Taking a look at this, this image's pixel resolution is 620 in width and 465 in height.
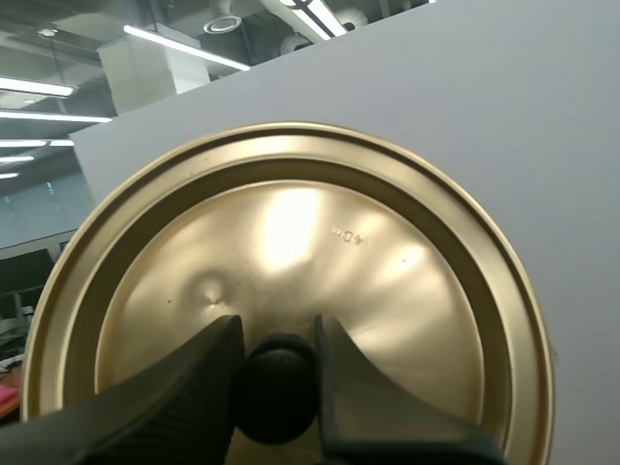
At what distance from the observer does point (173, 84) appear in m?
3.54

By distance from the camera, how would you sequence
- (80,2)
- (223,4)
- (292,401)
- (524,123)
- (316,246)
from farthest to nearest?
(223,4)
(80,2)
(524,123)
(316,246)
(292,401)

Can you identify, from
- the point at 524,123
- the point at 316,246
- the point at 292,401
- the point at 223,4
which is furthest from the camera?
the point at 223,4

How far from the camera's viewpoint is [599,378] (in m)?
0.44

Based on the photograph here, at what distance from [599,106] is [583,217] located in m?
0.11

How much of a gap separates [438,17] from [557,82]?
0.14 meters

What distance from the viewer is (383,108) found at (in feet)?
1.47

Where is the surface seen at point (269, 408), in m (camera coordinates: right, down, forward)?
(-0.011, 0.049, 0.111)

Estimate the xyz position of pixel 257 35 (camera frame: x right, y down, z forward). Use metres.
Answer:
(-0.542, -2.025, 4.086)

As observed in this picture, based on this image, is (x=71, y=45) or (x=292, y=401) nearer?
(x=292, y=401)

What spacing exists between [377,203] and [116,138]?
1.629 feet

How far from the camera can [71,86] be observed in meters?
3.73

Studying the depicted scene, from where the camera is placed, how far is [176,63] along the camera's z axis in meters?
3.60

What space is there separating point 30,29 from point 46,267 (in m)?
1.82

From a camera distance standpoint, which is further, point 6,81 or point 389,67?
point 6,81

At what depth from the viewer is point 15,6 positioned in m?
2.69

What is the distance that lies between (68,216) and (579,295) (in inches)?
170.43

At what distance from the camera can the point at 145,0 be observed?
126.56 inches

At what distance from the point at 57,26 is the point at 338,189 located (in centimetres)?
392.5

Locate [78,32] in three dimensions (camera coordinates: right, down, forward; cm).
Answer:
(-191.7, -166.0, 332.8)

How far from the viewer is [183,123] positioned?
0.51 meters

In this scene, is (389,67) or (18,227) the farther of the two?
(18,227)

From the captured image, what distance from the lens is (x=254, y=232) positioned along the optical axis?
151 millimetres
